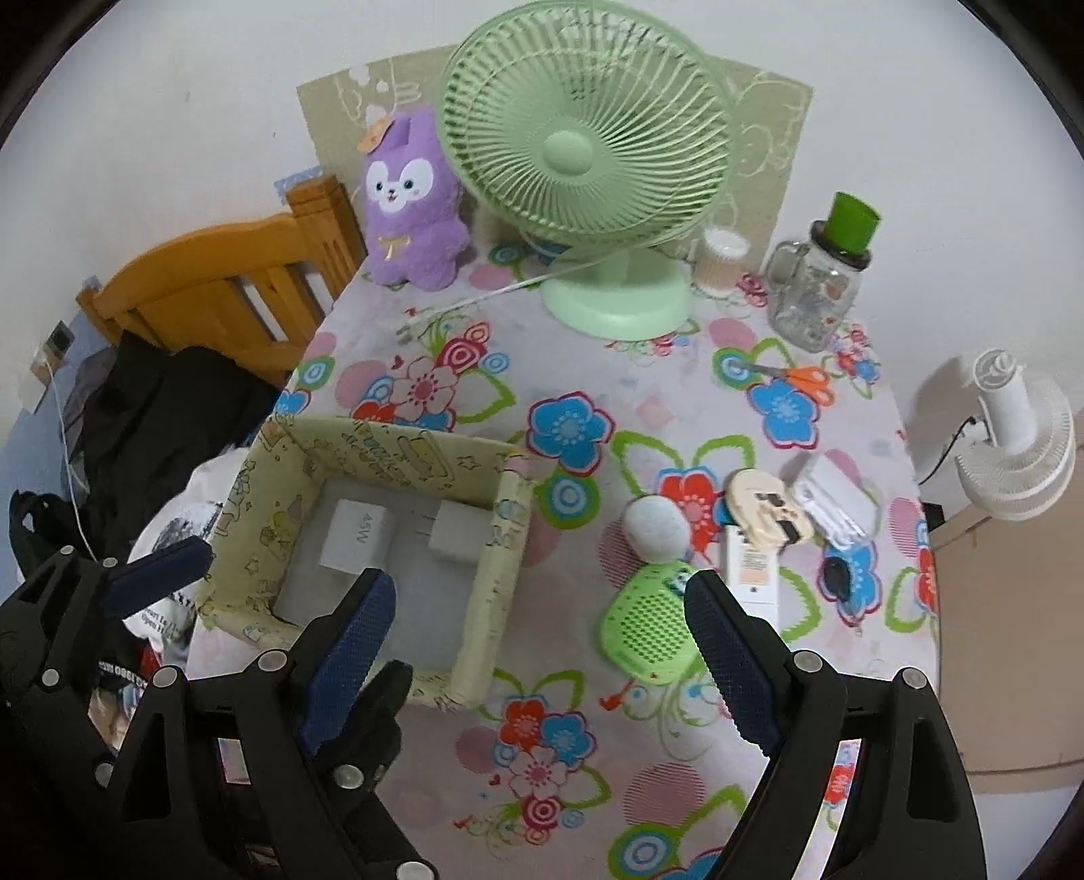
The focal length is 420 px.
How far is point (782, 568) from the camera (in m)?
0.288
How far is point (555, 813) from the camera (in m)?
0.214
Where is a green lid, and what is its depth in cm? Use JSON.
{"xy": [851, 223], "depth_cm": 25.7}
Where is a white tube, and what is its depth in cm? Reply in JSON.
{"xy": [749, 569], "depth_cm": 27.3}
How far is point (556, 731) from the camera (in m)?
0.245
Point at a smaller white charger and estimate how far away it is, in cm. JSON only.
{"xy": [461, 535], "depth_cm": 28.1}
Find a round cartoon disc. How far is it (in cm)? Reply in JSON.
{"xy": [769, 508], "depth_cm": 29.0}
